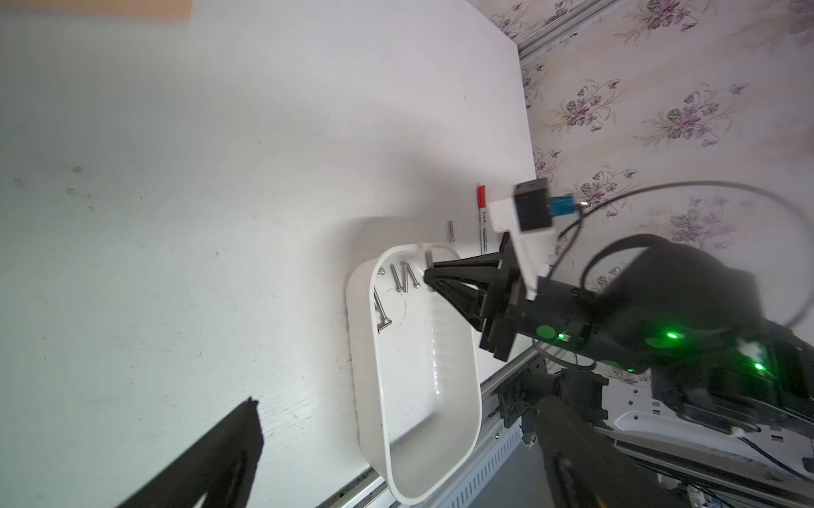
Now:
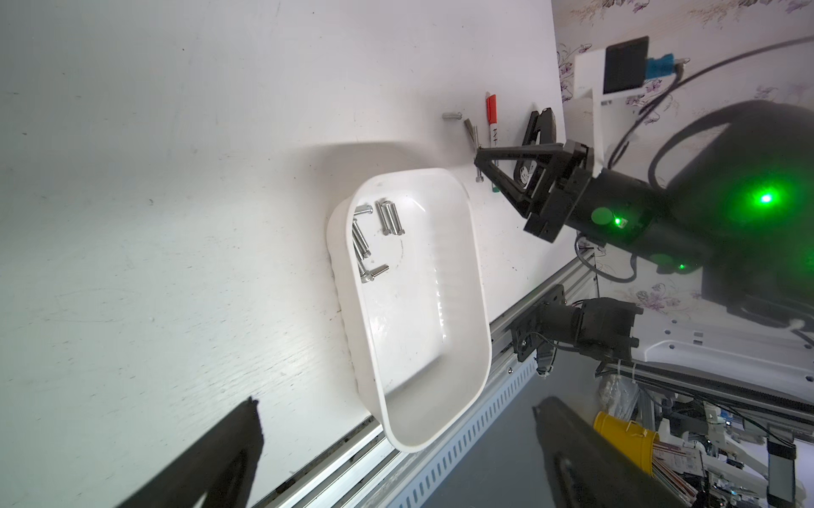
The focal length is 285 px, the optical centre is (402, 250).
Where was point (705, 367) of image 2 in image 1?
[672, 436]
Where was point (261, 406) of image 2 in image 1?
[274, 447]
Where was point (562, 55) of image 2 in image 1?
[538, 155]
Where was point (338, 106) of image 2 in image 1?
[363, 188]
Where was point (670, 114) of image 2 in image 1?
[626, 211]
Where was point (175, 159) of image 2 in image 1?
[240, 222]
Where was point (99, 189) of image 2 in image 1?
[182, 241]
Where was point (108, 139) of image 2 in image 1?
[195, 204]
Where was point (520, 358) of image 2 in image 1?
[507, 424]
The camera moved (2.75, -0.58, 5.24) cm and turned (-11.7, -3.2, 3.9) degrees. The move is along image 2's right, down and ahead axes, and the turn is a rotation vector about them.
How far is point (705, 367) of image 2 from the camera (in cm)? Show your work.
In image 1: (672, 436)
Lens distortion: small, but non-square pixels can throw off triangulation
Depth ≈ 36.3 cm
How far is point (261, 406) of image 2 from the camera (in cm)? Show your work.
In image 1: (274, 447)
Lens distortion: small, but non-square pixels can throw off triangulation
Depth ≈ 23.9 cm
